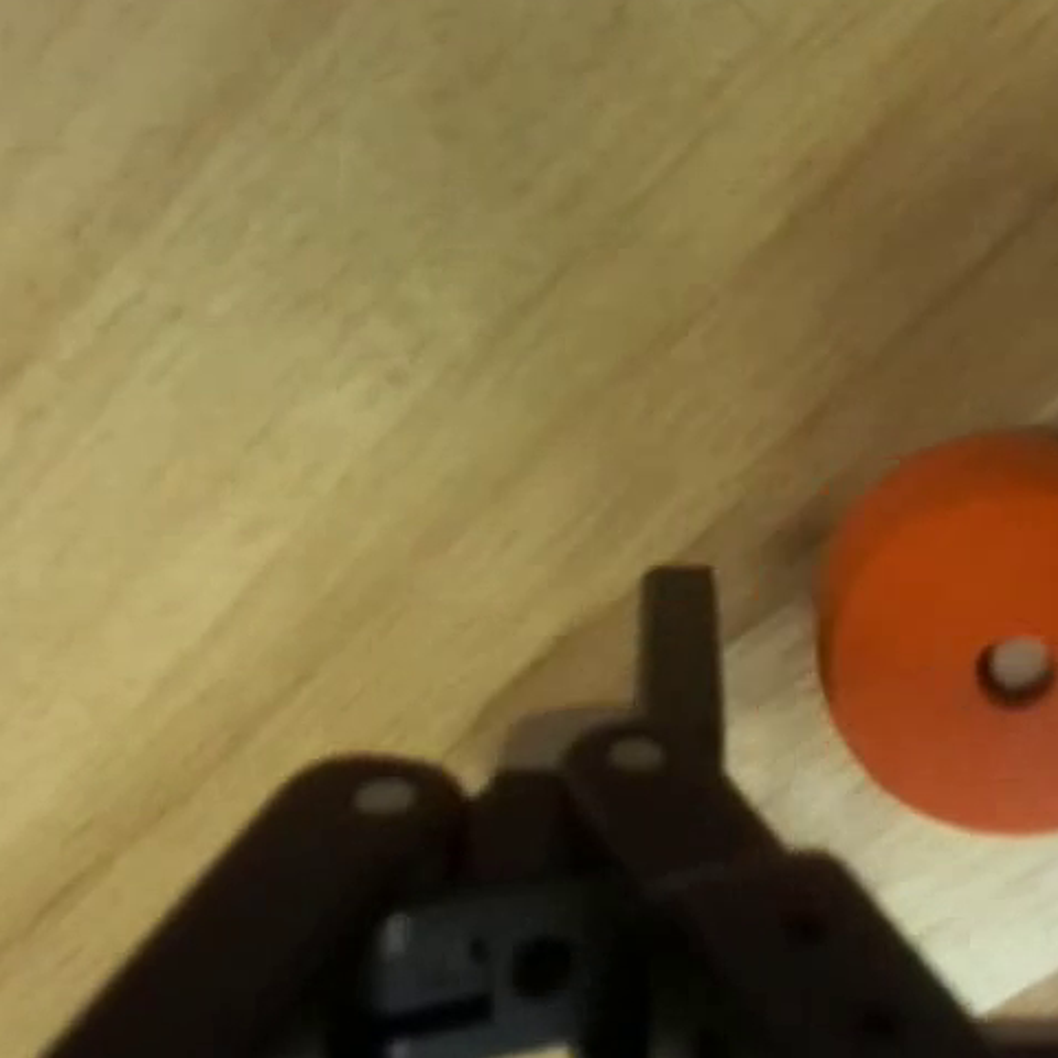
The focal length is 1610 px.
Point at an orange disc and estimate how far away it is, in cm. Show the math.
Position in the image: (1010, 579)
Endpoints: (1017, 434), (1017, 832)
Span in the image = 832 - 434 = 398 px
Physical span ≈ 3.9 cm
Depth = focal length · physical span / span in the image = 1610 · 3.9 / 398 = 15.8 cm
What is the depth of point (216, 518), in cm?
19.1
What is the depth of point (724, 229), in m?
0.17
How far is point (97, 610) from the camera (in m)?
0.20
